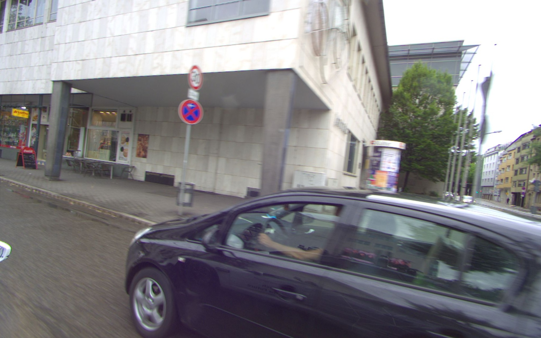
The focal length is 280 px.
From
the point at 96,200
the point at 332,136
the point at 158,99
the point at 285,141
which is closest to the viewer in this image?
the point at 285,141

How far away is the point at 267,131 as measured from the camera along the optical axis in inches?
276

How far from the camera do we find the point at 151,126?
46.9ft

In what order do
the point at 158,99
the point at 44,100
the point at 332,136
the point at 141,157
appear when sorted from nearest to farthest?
the point at 332,136 < the point at 158,99 < the point at 141,157 < the point at 44,100

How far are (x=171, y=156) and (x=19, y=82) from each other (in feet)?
32.4

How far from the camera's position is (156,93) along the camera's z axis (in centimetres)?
1092

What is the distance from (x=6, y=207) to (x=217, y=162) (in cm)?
714

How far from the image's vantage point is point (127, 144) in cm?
1499

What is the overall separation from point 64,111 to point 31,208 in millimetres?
6036

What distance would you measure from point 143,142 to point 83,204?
7.33 metres

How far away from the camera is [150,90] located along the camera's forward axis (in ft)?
35.0

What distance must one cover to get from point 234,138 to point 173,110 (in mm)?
3905

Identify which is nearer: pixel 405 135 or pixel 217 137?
pixel 217 137

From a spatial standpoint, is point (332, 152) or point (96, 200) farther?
point (332, 152)

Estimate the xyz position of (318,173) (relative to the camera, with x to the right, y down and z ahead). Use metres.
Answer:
(1.69, -0.10, 10.01)

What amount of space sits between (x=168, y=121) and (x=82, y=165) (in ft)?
16.2

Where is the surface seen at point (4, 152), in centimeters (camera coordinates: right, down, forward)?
(-1840, -157, 1912)

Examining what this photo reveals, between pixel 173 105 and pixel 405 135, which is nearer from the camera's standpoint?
pixel 173 105

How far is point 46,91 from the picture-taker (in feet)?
45.7

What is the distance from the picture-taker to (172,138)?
1369 cm

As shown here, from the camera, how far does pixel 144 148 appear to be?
14502mm

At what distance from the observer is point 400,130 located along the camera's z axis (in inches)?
955

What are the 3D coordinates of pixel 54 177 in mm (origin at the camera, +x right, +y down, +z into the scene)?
(-8818, 31, 11280)
